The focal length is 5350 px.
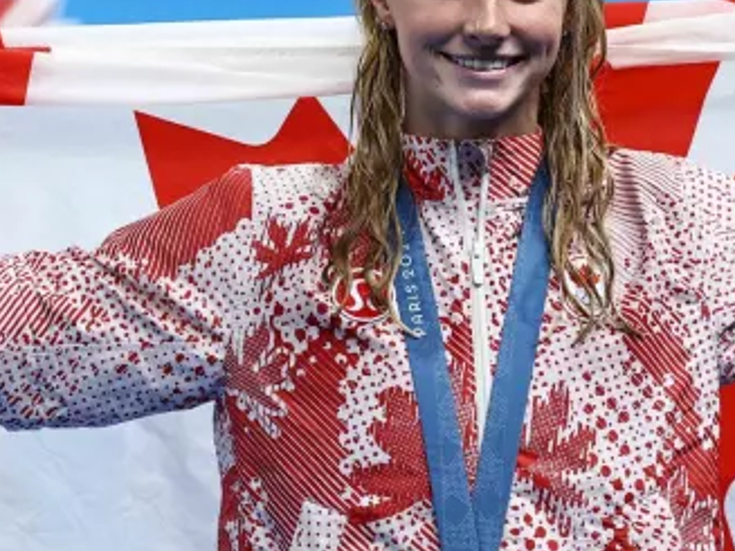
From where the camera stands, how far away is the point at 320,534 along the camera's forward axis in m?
5.11

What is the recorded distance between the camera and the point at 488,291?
515 cm

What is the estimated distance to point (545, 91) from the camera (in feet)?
17.6

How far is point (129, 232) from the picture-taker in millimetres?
5441

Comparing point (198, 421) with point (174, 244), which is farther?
point (198, 421)

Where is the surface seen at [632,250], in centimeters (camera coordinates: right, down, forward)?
(26, -2, 527)

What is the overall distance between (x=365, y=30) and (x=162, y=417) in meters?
1.63

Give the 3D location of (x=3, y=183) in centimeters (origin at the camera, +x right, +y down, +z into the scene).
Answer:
(-47, -12, 697)

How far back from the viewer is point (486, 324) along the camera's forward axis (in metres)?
5.12

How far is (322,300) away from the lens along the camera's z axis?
518 cm

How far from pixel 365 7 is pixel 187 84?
124 cm

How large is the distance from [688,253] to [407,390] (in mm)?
392

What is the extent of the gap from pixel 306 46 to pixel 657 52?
0.46 meters

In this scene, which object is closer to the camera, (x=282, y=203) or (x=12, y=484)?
(x=282, y=203)

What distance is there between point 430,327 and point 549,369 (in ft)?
0.40

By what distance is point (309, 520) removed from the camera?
512 centimetres

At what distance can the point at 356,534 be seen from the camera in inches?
200

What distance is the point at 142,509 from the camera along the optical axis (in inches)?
276

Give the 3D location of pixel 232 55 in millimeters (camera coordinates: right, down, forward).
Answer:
(-167, -272, 6619)

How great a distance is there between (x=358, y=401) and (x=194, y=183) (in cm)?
189
